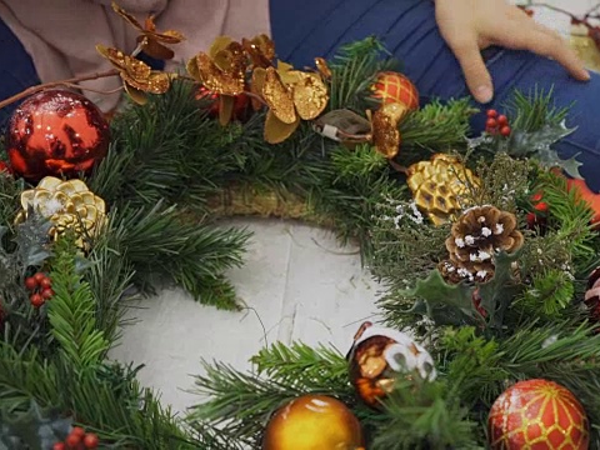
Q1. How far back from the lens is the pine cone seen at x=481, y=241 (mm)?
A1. 944

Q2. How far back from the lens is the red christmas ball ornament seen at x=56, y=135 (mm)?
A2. 999

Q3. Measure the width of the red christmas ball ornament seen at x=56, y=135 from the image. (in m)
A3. 0.074

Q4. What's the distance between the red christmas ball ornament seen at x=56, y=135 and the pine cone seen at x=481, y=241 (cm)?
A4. 31.3

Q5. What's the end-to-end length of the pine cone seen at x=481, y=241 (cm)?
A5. 6.1

